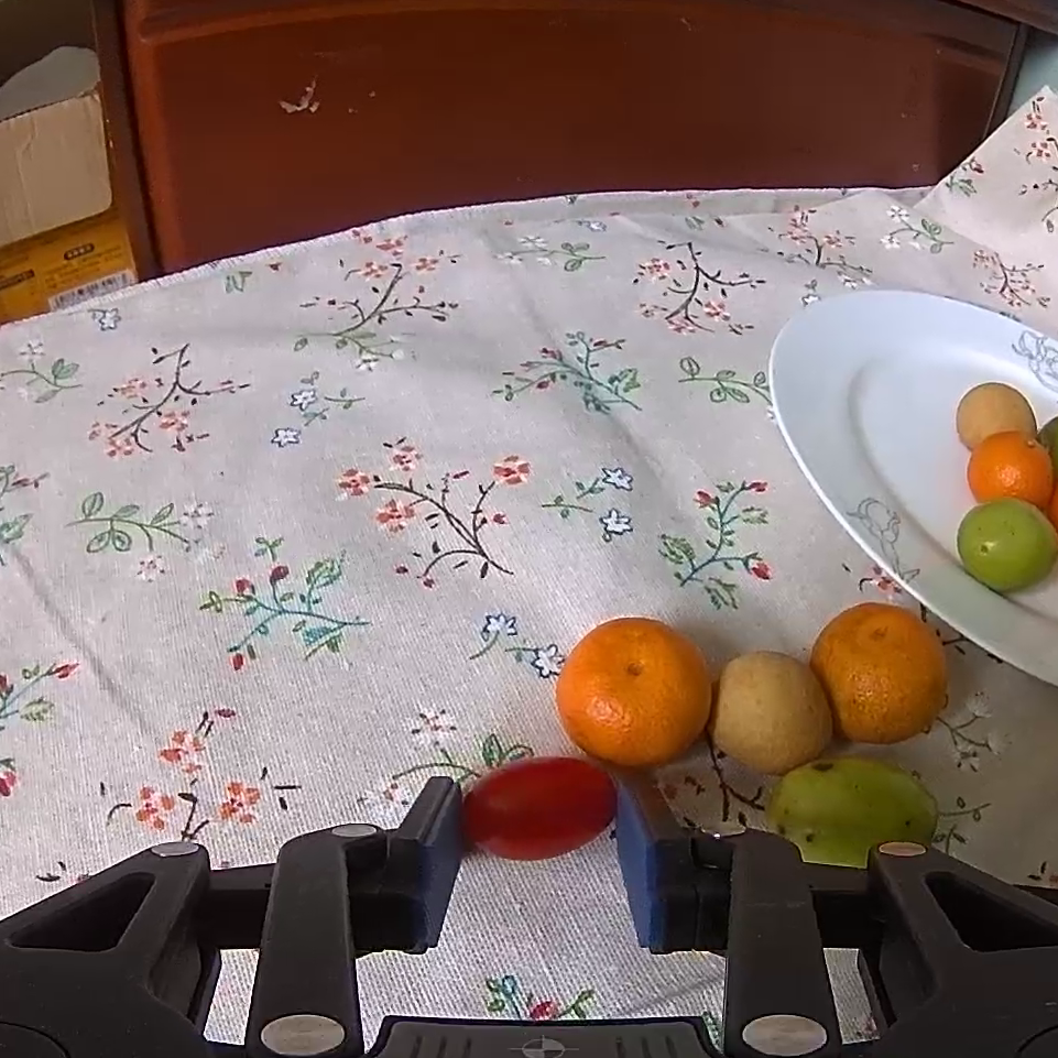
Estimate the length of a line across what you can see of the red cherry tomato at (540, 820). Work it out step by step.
True size ≈ 2.0 cm
Edges: (540, 757), (540, 859)
Size in pixels = 859 - 757 = 102 px
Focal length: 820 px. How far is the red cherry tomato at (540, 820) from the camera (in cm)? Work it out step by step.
Depth = focal length * true size / size in pixels = 820 * 2.0 / 102 = 16.1 cm
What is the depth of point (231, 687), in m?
0.186
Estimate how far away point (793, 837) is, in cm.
15.7
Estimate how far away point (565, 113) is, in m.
0.302
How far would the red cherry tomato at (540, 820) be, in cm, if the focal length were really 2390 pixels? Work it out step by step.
Depth = focal length * true size / size in pixels = 2390 * 2.0 / 102 = 46.9 cm
